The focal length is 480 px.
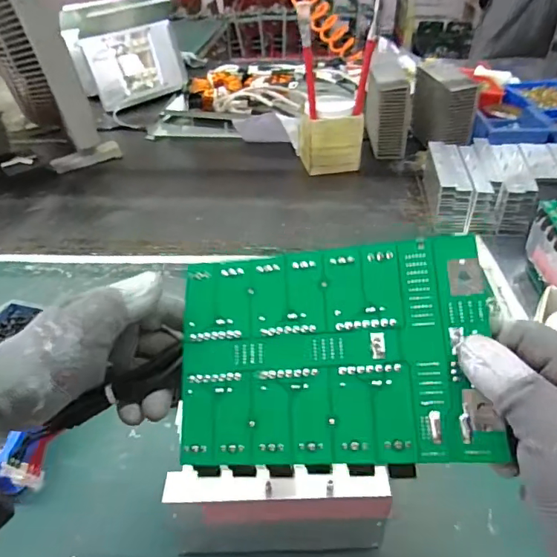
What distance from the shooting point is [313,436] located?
263 mm

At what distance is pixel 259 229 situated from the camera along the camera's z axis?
0.80 meters

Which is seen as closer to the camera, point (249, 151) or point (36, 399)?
point (36, 399)

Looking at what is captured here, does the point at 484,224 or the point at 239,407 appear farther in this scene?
the point at 484,224

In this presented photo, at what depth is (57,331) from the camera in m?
0.26

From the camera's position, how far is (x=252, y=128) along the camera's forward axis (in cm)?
104.5

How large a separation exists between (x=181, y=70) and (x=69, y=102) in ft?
1.96

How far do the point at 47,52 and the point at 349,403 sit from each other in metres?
0.90

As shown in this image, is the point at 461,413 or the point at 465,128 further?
the point at 465,128

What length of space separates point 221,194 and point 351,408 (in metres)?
0.73

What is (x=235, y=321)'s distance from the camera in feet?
0.97

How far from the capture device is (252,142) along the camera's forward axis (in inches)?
41.79

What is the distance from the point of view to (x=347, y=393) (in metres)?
0.27

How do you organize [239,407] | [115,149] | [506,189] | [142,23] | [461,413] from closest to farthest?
1. [461,413]
2. [239,407]
3. [506,189]
4. [115,149]
5. [142,23]

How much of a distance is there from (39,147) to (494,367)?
1.18 metres

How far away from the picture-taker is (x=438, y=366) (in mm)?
258

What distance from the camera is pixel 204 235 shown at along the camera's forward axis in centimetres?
78.1

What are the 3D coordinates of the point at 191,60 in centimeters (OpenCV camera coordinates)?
(-28.5, -71.1, 155.1)

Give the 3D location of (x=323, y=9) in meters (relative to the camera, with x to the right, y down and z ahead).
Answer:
(0.108, -0.650, 1.147)

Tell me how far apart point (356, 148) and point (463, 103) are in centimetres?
21.3

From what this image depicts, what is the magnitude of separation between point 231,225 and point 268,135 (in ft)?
1.03

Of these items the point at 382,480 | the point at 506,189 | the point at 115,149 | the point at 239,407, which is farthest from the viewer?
the point at 115,149

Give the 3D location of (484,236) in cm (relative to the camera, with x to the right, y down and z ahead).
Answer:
(32.9, -6.7, 75.9)
